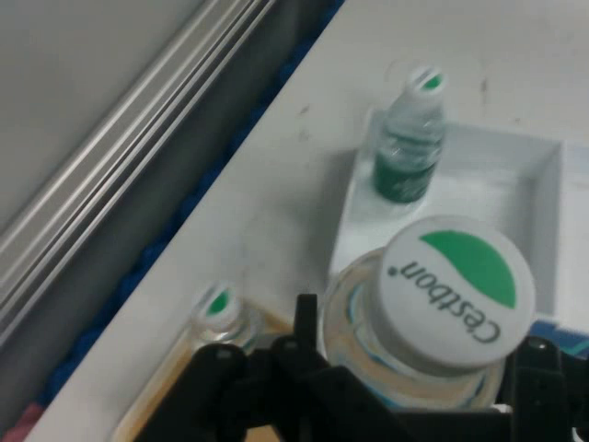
the surface at <287, 275> camera depth ... 570 mm
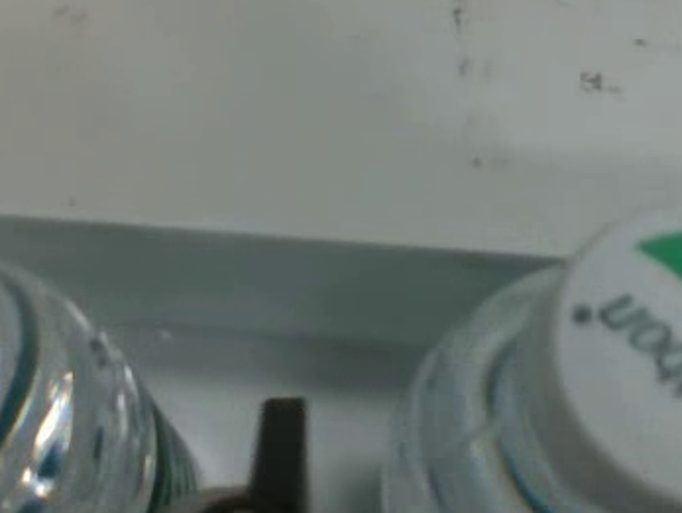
the surface at <456, 256> camera depth ... 235 mm
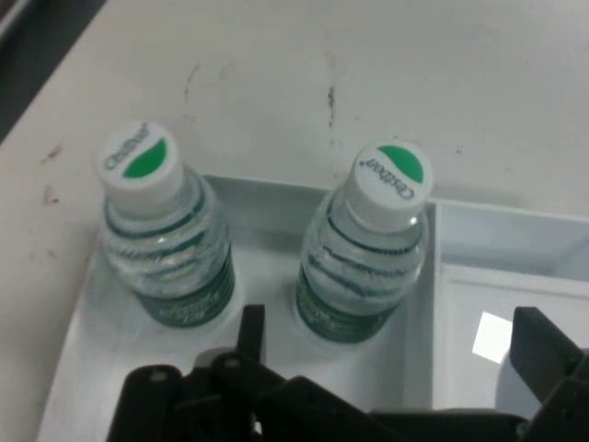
the surface at <419, 141> camera depth ... 434 mm
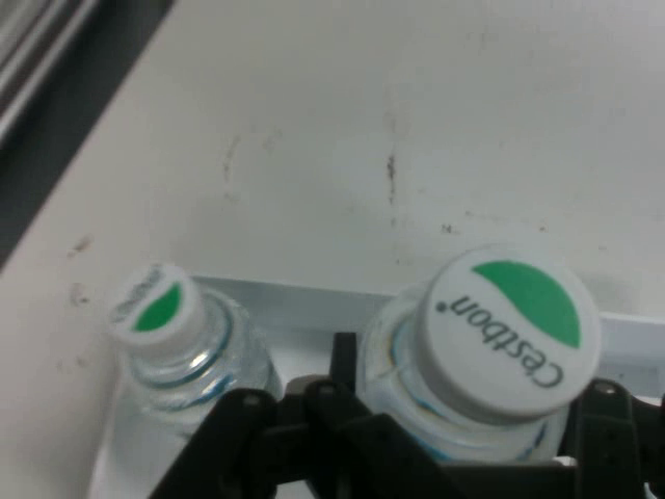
the surface at <348, 66> camera depth ... 475 mm
